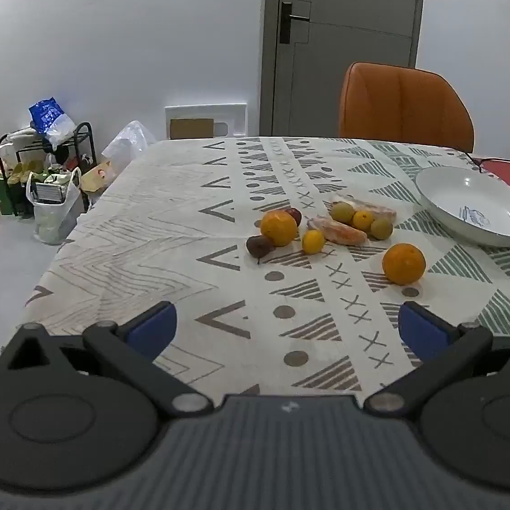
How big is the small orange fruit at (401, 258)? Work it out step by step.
Real size ≈ 4.1 cm
Edges: (397, 243), (409, 283)
Size in pixels = √((409 - 397)² + (283 - 243)²) = 42 px
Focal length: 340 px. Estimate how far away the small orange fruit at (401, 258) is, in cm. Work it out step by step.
Depth = focal length · real size / size in pixels = 340 · 4.1 / 42 = 33.2 cm
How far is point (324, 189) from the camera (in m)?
0.473
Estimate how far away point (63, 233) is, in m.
1.500
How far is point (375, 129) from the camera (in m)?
0.907
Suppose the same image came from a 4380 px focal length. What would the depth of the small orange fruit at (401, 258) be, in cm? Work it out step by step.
Depth = focal length · real size / size in pixels = 4380 · 4.1 / 42 = 427.6 cm
